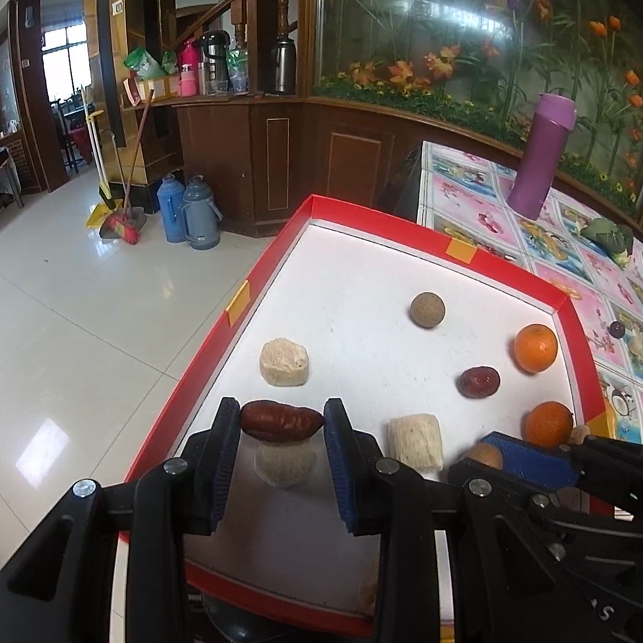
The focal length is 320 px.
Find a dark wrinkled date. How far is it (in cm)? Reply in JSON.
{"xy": [269, 420], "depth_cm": 11.4}
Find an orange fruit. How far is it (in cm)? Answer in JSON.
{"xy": [535, 342], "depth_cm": 15.7}
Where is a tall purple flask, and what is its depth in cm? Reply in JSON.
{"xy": [533, 190], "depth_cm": 33.8}
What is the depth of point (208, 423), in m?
0.141
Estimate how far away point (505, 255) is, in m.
0.286
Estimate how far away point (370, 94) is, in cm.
102.7
